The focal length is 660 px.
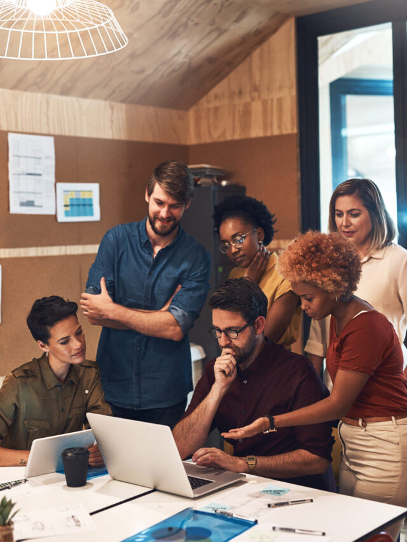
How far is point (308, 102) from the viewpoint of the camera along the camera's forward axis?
155 inches

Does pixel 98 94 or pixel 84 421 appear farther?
pixel 98 94

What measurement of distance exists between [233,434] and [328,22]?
9.00 ft

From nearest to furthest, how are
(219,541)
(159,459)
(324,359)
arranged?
(219,541), (159,459), (324,359)

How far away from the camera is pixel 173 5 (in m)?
3.39

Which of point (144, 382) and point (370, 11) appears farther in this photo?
point (370, 11)

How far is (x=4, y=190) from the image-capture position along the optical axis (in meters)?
3.32

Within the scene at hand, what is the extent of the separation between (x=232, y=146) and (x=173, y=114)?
45 centimetres

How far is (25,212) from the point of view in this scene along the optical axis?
341 centimetres

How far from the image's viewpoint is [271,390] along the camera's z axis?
7.41ft

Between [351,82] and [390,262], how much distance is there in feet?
5.41

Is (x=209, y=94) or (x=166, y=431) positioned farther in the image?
(x=209, y=94)

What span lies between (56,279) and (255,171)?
4.68 feet

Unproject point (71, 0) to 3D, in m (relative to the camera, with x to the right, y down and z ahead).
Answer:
(-0.40, -0.82, 2.00)

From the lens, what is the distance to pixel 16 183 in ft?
11.0

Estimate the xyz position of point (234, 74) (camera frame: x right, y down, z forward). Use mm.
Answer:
(201, -1258, 4195)

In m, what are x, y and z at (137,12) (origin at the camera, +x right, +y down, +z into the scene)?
(-0.33, -1.30, 3.31)

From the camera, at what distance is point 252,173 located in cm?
415

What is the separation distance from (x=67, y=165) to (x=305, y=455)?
7.19 feet

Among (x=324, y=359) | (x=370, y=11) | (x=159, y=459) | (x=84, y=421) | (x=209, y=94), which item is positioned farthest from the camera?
(x=209, y=94)

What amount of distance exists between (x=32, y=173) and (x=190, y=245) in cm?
105

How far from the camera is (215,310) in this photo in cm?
233

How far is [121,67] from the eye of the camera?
3.65m
